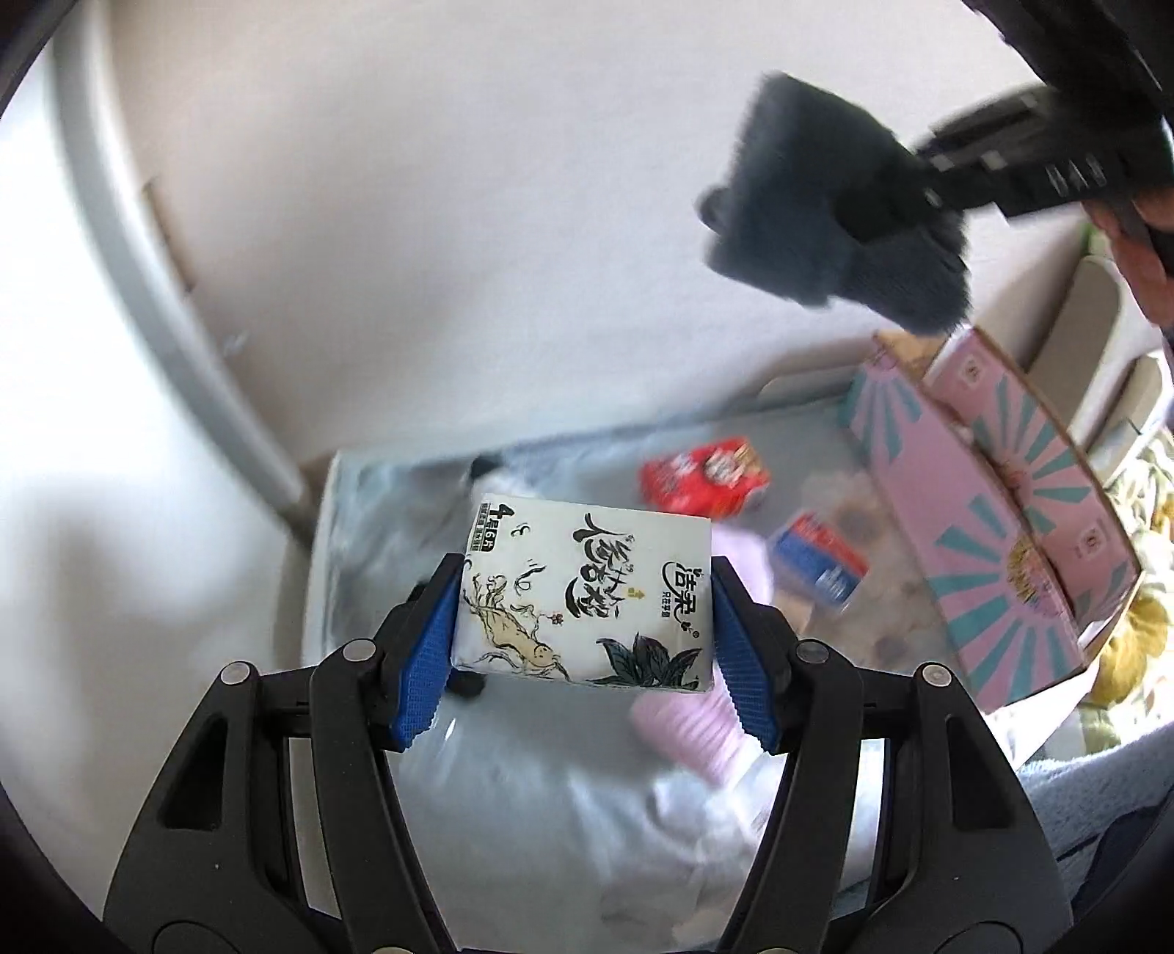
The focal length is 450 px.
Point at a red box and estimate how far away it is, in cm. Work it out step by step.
Pixel: (705, 478)
Edges: (644, 501), (765, 468)
Size in the image = √((765 - 644)² + (501 - 468)²) = 125 px
Real size ≈ 9.7 cm
Distance from the camera = focal length · real size / size in the image = 450 · 9.7 / 125 = 34.9 cm
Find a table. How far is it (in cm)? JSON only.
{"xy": [514, 793], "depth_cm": 23.1}
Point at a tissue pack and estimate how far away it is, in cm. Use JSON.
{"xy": [584, 599], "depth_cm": 10.6}
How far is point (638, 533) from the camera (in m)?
0.12
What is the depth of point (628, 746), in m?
0.25
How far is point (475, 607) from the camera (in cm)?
10.4
